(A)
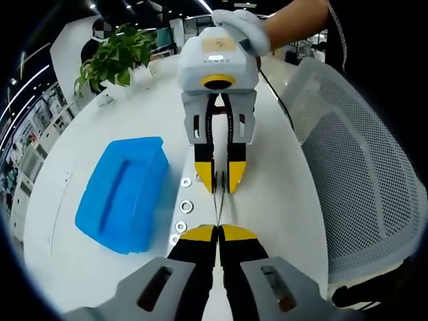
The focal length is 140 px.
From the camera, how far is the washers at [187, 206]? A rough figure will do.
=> about 18 centimetres
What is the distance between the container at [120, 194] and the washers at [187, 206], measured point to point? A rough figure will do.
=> about 12 centimetres
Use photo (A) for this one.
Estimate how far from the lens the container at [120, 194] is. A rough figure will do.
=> about 20 centimetres
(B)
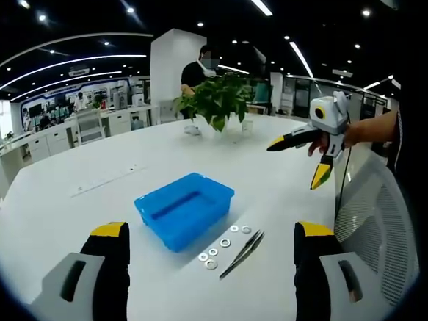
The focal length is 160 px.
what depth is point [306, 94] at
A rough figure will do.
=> about 508 centimetres
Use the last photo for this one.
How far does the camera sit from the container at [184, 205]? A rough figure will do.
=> about 34 centimetres
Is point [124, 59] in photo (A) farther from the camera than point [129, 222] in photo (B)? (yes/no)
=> yes
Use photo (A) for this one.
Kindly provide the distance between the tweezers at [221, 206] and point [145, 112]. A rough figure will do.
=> about 35 centimetres
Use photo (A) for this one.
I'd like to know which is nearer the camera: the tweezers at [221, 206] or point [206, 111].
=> point [206, 111]
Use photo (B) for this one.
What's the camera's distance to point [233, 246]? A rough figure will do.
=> about 24 centimetres
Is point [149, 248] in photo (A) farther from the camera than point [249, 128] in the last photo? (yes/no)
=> no
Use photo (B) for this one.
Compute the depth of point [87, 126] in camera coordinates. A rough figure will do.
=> about 179 centimetres
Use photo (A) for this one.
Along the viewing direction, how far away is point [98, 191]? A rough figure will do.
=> about 17 centimetres
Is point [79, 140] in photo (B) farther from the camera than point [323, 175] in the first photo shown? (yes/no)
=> yes
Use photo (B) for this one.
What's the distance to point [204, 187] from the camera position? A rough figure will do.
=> about 36 centimetres
